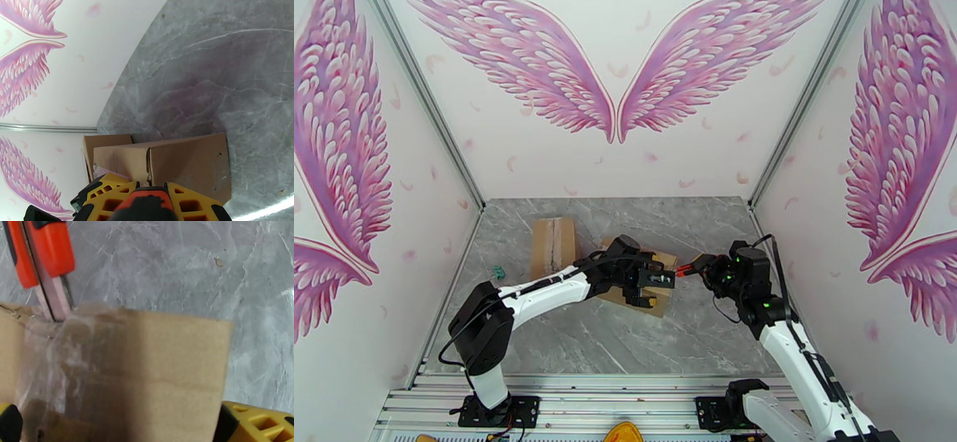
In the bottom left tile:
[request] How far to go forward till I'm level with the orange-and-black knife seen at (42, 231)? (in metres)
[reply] 0.02 metres
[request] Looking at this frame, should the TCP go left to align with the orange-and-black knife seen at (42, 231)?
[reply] yes
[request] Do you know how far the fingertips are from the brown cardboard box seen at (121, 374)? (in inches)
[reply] 1 inch
